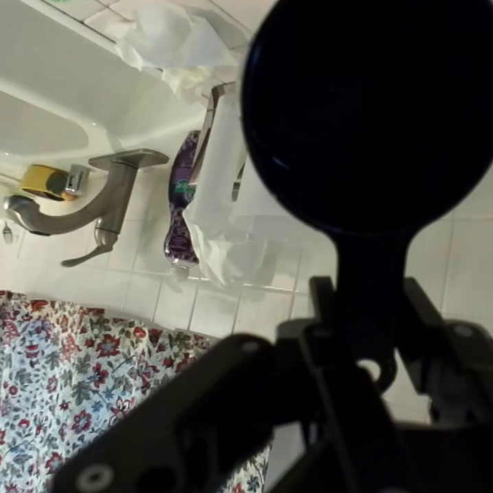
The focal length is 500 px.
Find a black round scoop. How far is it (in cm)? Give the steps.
Pixel: (376, 96)
Edges: (257, 169), (486, 169)
Span in the image = 486 - 257 = 229 px
Physical span ≈ 6.5 cm
Depth = focal length × physical span / span in the image = 500 × 6.5 / 229 = 14.2 cm
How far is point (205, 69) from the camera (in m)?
0.521
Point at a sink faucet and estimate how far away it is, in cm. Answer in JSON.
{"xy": [105, 209], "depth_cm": 94.6}
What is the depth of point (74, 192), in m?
1.125
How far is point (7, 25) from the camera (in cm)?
77.1
